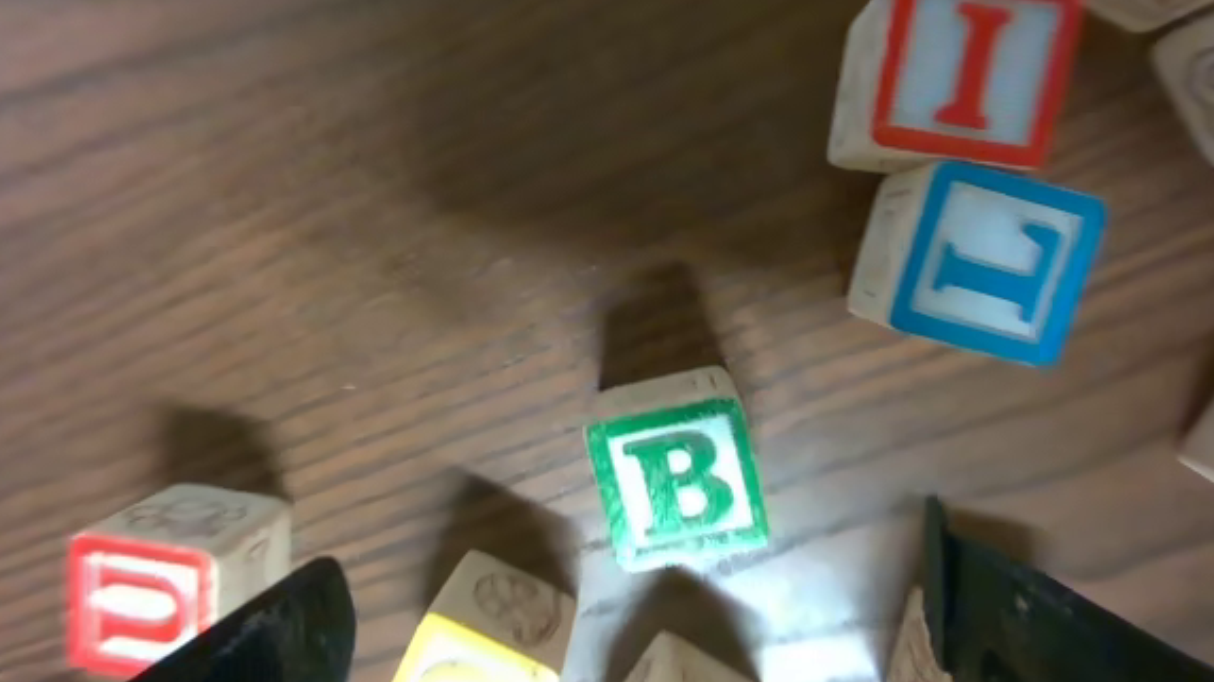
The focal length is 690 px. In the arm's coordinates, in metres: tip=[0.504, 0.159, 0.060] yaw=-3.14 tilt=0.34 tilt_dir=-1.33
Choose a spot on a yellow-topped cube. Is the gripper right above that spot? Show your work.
Yellow-topped cube: at (462, 670)
Where the gripper would land: (640, 524)
Error right in the image ≈ -0.035 m
Error up in the image ≈ -0.031 m
Image right, in the arm's axes = (cos(yaw), sin(yaw)) = (cos(-3.14), sin(-3.14)) = (-1.000, -0.002)
Image up, in the arm's axes = (-sin(yaw), cos(yaw)) = (0.002, -1.000)
Move = error right × image right + error up × image up = -0.035 × (-1.000, -0.002) + (-0.031) × (0.002, -1.000) = (0.035, 0.031) m
New position = tip + move = (0.504, 0.159) + (0.035, 0.031) = (0.539, 0.190) m
Distance to move = √(0.035² + 0.031²) = 0.047 m
Lined up (within 0.02 m)? 0.047 ≥ 0.02, so no
